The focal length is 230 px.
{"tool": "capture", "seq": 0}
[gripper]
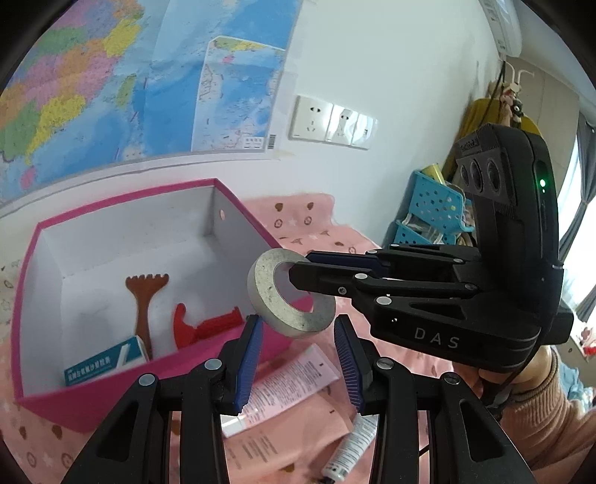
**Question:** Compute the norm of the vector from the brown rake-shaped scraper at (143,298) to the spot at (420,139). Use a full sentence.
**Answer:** The distance from the brown rake-shaped scraper at (143,298) to the spot at (420,139) is 34.4 inches.

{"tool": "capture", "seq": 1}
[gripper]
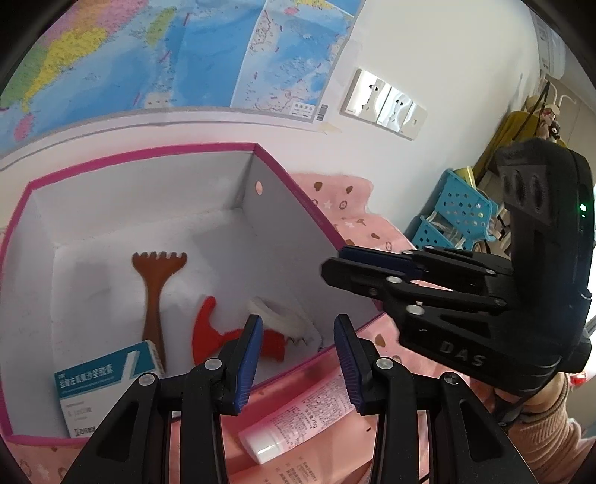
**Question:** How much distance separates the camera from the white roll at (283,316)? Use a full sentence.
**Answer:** The white roll at (283,316) is at a depth of 9.1 inches.

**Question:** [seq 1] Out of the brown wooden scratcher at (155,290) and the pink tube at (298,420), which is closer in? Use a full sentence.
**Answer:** Comparing how far the brown wooden scratcher at (155,290) and the pink tube at (298,420) are from the camera, the nearer is the pink tube.

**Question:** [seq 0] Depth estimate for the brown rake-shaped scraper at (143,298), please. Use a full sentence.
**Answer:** The brown rake-shaped scraper at (143,298) sits 9.5 inches from the camera.

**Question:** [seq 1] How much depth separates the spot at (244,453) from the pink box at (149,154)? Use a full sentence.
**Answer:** Relative to the spot at (244,453), the pink box at (149,154) is further back by 1.8 inches.

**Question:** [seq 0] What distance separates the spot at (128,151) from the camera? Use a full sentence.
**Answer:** The spot at (128,151) appears at a camera distance of 8.8 inches.

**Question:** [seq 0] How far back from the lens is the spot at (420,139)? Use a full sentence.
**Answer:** Looking through the camera, the spot at (420,139) is about 24.9 inches away.

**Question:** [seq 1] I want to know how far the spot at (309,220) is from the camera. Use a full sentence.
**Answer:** The spot at (309,220) appears at a camera distance of 8.3 inches.

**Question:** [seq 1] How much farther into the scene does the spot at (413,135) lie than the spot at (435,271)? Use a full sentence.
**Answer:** Taking the spot at (435,271) as the reference, the spot at (413,135) is farther away by 11.5 inches.

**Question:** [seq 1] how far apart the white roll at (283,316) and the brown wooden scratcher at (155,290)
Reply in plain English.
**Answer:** Straight-line distance, the white roll at (283,316) to the brown wooden scratcher at (155,290): 5.3 inches.

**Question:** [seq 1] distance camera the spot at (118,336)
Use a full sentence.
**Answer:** Seen from the camera, the spot at (118,336) lies at a depth of 6.2 inches.

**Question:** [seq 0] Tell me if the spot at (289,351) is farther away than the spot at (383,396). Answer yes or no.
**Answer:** yes

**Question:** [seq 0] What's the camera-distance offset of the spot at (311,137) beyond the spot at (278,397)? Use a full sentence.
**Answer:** The difference in camera distance, the spot at (311,137) minus the spot at (278,397), is 8.2 inches.

